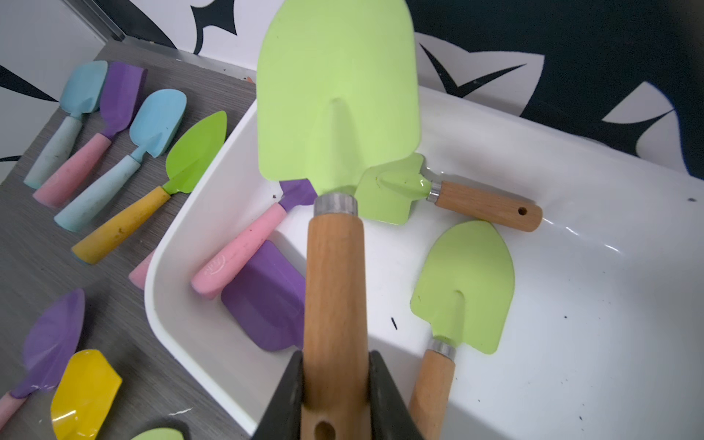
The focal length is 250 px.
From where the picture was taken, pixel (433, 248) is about 210 millimeters away.
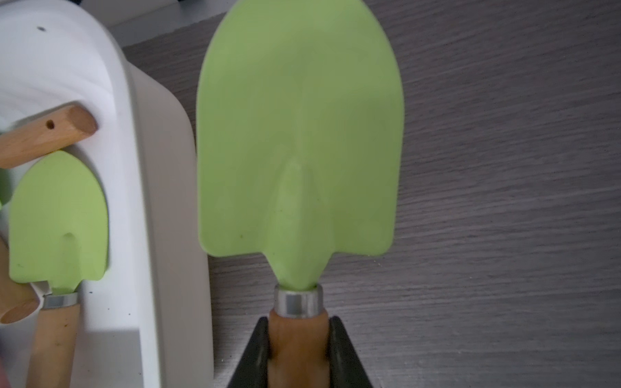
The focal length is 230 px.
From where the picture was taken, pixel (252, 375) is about 63 millimeters away.
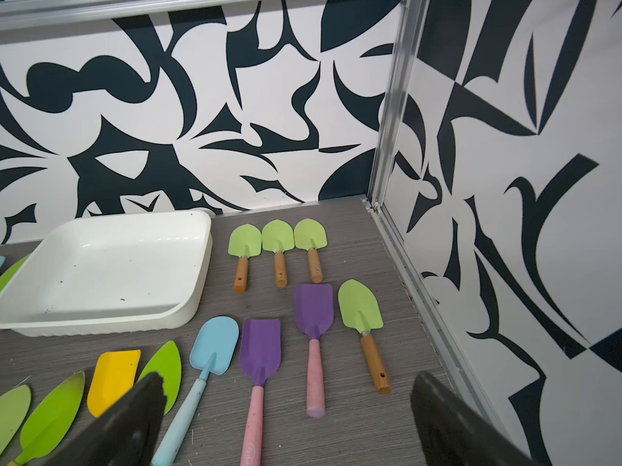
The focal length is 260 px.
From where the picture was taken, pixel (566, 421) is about 320 millimeters away.
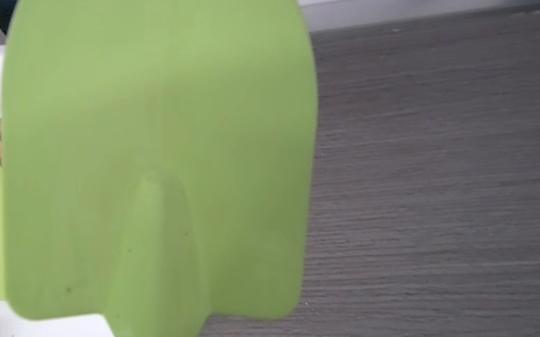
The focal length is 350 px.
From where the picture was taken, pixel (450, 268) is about 256 millimeters away.
